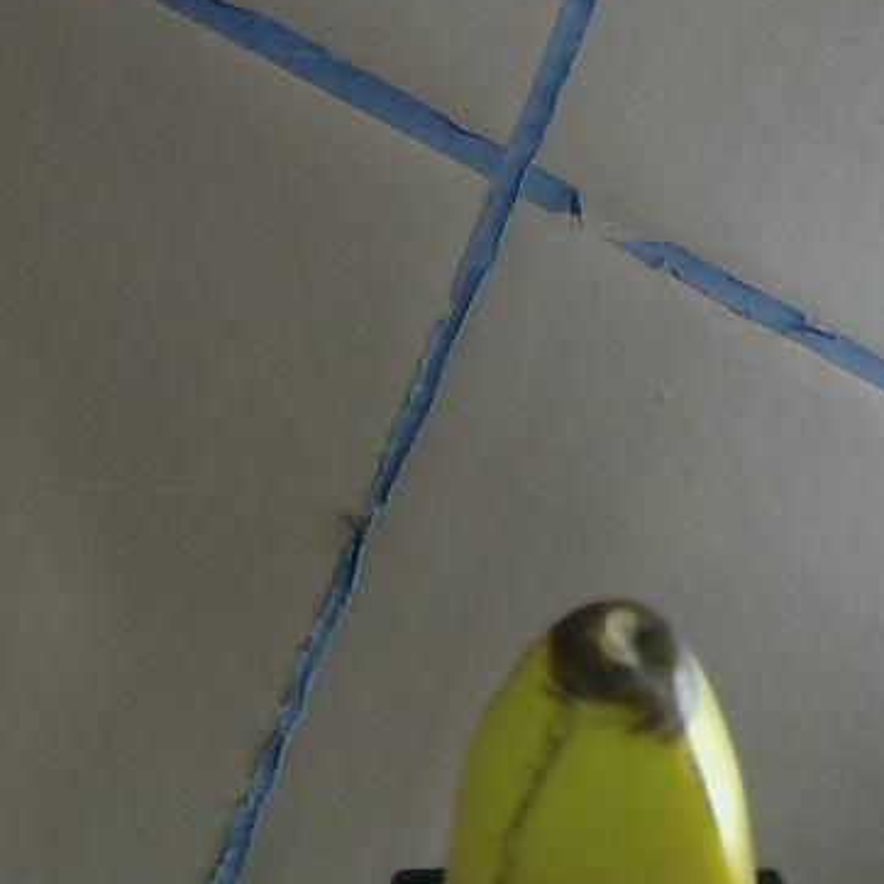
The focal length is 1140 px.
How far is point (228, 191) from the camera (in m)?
0.293
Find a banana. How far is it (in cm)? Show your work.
Position in the image: (601, 797)
Edges: (467, 753), (733, 753)
Span in pixels = 733 − 467 = 266 px
Real span ≈ 3.7 cm
Depth = focal length × real span ÷ span in pixels = 1140 × 3.7 ÷ 266 = 15.9 cm
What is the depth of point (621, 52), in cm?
34.5
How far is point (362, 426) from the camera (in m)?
0.318
